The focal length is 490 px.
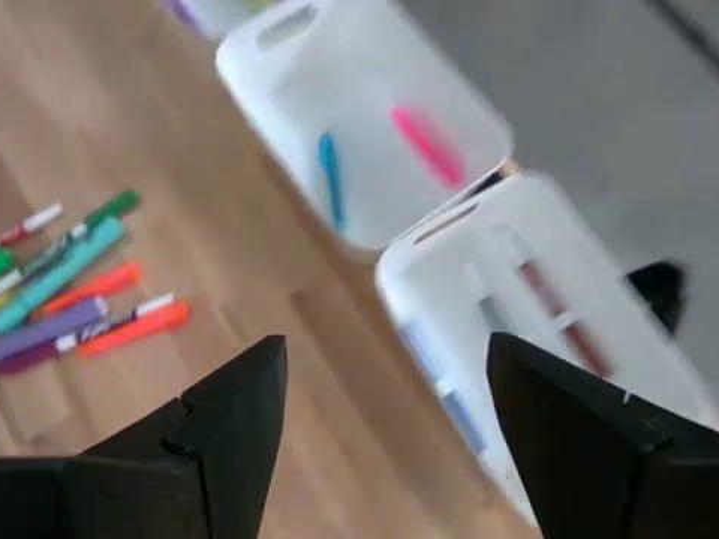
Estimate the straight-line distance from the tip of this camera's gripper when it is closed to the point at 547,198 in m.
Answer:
0.267

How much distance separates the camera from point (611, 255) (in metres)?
1.339

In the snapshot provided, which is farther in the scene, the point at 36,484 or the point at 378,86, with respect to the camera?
the point at 378,86

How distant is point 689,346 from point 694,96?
76.9 cm

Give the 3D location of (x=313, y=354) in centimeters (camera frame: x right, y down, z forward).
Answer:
(-3.5, 6.5, 37.3)

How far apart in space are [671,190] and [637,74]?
38.8cm

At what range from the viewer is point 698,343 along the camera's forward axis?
1292 millimetres

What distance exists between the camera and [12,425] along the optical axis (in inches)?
13.63

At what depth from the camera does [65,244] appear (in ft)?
1.240

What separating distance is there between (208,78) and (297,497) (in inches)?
14.12

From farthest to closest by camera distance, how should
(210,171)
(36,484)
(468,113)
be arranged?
(210,171) > (468,113) > (36,484)

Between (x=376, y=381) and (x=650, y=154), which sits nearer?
(x=376, y=381)

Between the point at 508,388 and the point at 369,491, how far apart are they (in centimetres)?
29.1

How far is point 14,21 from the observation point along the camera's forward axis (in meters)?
0.435

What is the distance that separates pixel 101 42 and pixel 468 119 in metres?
0.339

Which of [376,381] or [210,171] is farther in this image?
[210,171]

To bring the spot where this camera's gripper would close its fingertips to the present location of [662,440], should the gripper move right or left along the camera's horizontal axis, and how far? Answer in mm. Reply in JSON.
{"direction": "right", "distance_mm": 31}

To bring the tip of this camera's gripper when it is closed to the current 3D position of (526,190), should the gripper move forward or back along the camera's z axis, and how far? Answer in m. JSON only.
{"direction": "forward", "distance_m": 0.233}

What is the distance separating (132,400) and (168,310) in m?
0.071

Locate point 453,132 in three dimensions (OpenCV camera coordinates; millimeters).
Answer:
(75, -110, 390)

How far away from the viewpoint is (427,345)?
38.1cm

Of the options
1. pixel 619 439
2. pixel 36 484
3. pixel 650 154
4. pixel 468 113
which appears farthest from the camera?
pixel 650 154

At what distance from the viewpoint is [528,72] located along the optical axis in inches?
57.88

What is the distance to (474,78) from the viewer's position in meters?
1.455

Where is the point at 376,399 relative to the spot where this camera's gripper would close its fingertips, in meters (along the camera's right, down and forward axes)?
(0.005, 0.079, 0.258)

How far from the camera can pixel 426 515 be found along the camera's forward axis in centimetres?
34.8

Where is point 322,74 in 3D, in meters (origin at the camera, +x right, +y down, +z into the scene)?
(-0.033, -0.174, 0.429)
